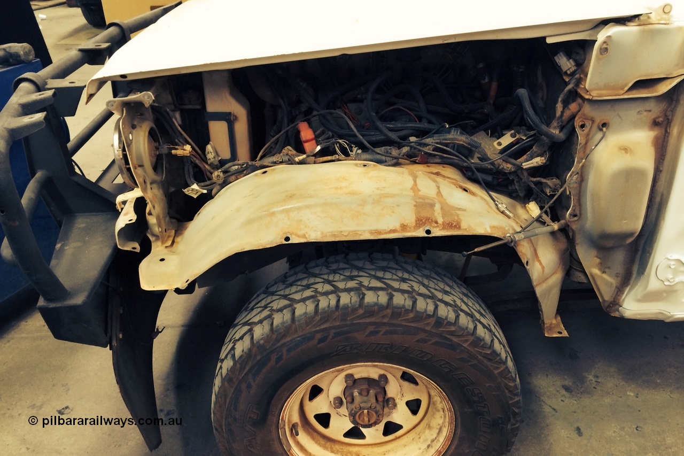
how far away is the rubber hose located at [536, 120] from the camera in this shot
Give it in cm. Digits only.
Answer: 145
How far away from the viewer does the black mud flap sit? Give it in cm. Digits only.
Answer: 170
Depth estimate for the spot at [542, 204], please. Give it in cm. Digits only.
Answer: 161
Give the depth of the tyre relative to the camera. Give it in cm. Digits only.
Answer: 149
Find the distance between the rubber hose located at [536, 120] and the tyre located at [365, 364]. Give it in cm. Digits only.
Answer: 74
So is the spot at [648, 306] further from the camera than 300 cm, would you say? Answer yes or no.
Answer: no
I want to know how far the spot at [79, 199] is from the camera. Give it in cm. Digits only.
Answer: 160
